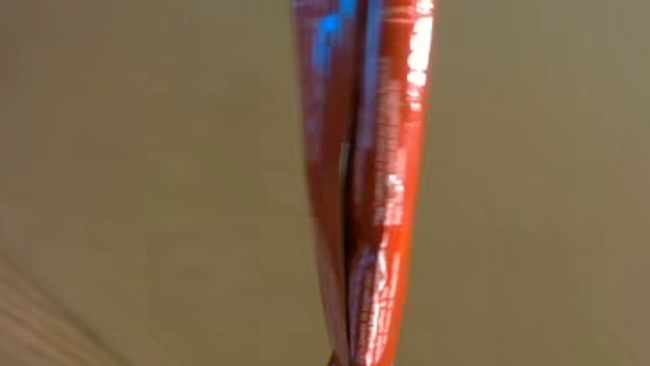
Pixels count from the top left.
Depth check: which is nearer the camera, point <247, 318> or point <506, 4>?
Point <506, 4>.
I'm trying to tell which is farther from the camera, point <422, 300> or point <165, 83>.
Point <422, 300>.
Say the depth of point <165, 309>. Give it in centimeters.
About 42.7 centimeters.
